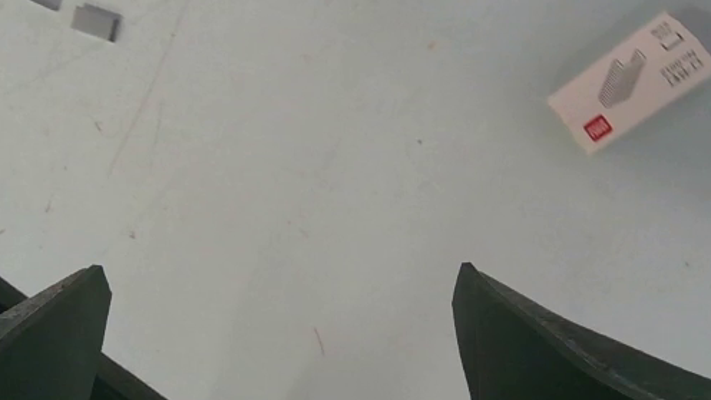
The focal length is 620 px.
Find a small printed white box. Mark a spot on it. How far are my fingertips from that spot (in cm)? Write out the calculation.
Where the fingertips would meet: at (278, 282), depth ≈ 14.9 cm
Small printed white box: at (661, 62), depth ≈ 23.6 cm
Forward = object depth − fingertip depth = 23.6 − 14.9 = 8.7 cm
Right of the fingertips ≈ 14.7 cm
Down from the fingertips ≈ -7.5 cm
Straight-line distance = √(forward² + right² + down²) = √(8.7² + 14.7² + (-7.5)²) = 18.7 cm
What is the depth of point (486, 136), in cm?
27.6
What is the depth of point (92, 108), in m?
0.345
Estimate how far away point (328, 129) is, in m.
0.300
